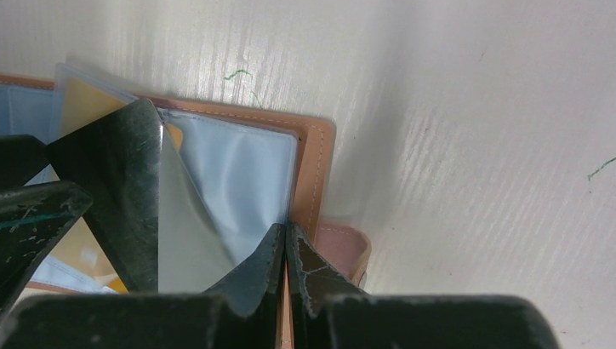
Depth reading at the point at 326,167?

approx. 14.4 cm

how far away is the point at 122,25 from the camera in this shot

approx. 13.8 cm

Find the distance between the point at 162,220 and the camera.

approx. 14.5 cm

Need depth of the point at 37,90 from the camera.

approx. 14.9 cm

